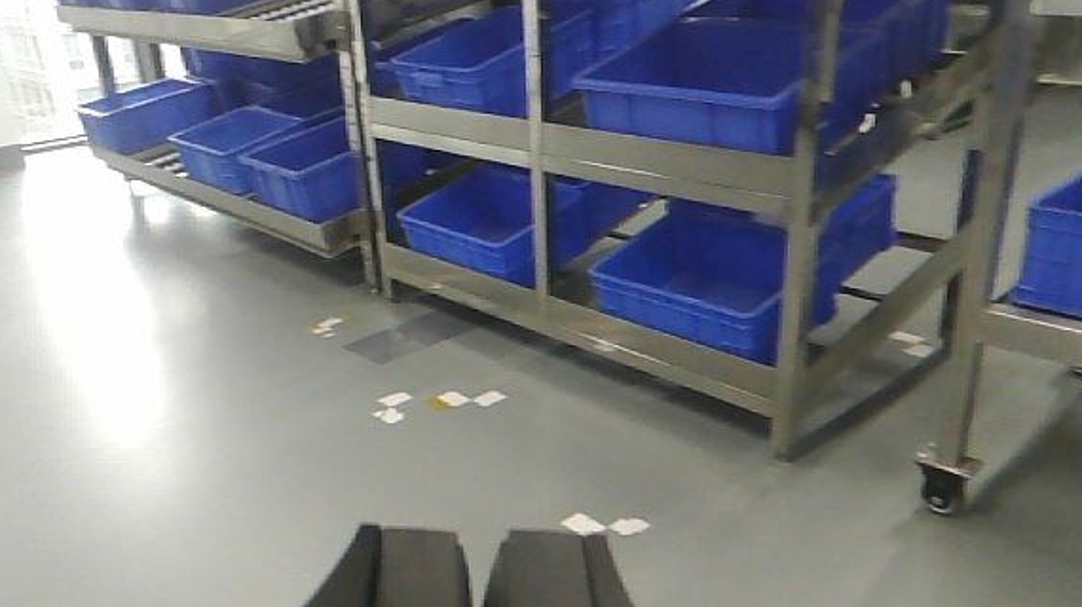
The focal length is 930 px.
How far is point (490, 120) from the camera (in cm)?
209.4
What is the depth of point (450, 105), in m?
2.20
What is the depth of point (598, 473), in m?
1.77
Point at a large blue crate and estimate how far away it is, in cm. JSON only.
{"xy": [1050, 287], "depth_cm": 147.3}
